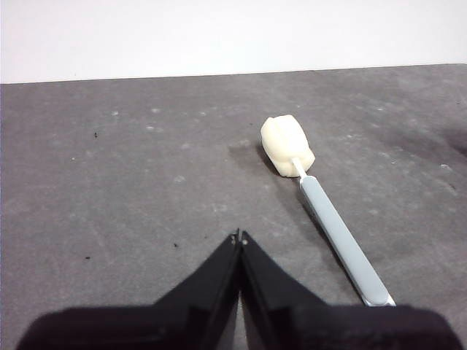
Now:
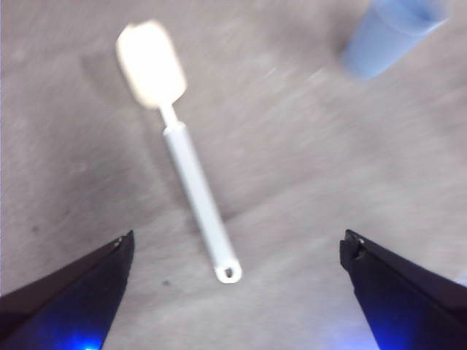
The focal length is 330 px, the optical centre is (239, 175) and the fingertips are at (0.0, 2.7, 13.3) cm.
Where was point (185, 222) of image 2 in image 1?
[323, 258]
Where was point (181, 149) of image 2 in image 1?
[314, 192]
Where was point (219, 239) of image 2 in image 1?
[369, 272]
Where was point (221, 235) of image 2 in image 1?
[369, 268]
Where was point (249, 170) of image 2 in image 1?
[389, 226]
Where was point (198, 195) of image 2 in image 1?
[336, 230]
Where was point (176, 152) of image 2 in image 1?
[309, 195]
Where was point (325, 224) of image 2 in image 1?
out of view
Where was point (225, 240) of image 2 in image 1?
[374, 274]
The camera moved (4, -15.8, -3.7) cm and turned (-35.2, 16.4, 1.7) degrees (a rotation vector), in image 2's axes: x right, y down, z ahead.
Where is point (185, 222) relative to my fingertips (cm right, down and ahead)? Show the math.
In image 1: (323, 258)
Lens distortion: small
With the camera's turn undone = (323, 258) rotated by (35.2, -16.4, -1.7) degrees = (224, 46)
Shift in y = 46 - 222 = -176 px
Pixels from centre = 46 - 175 = -129 px
Depth = (focal length * move down - pixels from centre * move ahead) / shift = (330 * (-15.8) - (-129) * (-3.7)) / (-176) = (-5214 - 477.3) / (-176) = -5691.3 / (-176) = 32.3 cm
Right of the camera = (x - centre x) * depth / focal length = (185 - 239) * 32.3 / 330 = -5.3 cm
Down from the camera = (y - centre y) * depth / focal length = (222 - 175) * 32.3 / 330 = 4.6 cm
From the fingertips = (right, down, depth) - fingertips = (-5.3, 4.6, 32.3) - (0.0, 2.7, 13.3) = (-5.3, 1.9, 19.0) cm
Would the fingertips close on that exact spot? no
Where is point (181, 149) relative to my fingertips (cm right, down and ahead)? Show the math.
In image 1: (314, 192)
Lens distortion: small
With the camera's turn undone = (314, 192) rotated by (35.2, -16.4, -1.7) degrees = (217, -33)
Shift in y = -33 - 149 = -182 px
Pixels from centre = -33 - 175 = -208 px
Depth = (focal length * move down - pixels from centre * move ahead) / shift = (330 * (-15.8) - (-208) * (-3.7)) / (-182) = (-5214 - 769.6) / (-182) = -5983.6 / (-182) = 32.9 cm
Right of the camera = (x - centre x) * depth / focal length = (181 - 239) * 32.9 / 330 = -5.8 cm
Down from the camera = (y - centre y) * depth / focal length = (149 - 175) * 32.9 / 330 = -2.6 cm
From the fingertips = (right, down, depth) - fingertips = (-5.8, -2.6, 32.9) - (0.0, 2.7, 13.3) = (-5.8, -5.3, 19.6) cm
Would the fingertips close on that exact spot? no
